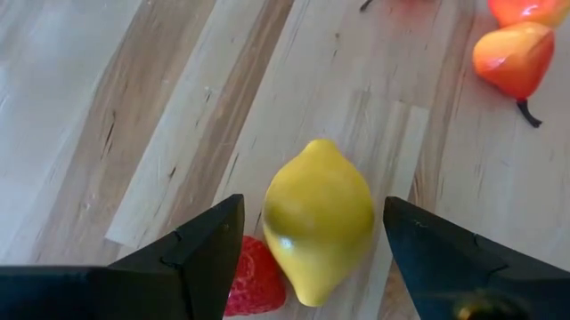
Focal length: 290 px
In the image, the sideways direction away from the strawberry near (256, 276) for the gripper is right.
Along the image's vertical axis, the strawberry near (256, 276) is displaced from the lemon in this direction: down.
